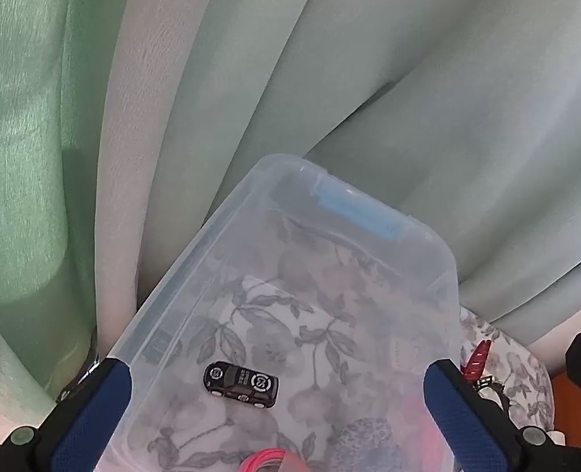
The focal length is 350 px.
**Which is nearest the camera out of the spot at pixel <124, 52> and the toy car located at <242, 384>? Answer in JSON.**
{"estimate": "spot at pixel <124, 52>"}

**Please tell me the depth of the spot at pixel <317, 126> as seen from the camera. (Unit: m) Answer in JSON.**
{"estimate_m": 0.333}

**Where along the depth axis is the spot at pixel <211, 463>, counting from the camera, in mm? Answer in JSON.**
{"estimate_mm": 249}

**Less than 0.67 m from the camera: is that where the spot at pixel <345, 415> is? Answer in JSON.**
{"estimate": true}

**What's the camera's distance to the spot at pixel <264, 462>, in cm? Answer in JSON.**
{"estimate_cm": 24.6}

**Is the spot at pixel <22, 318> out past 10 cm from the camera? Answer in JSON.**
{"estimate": true}

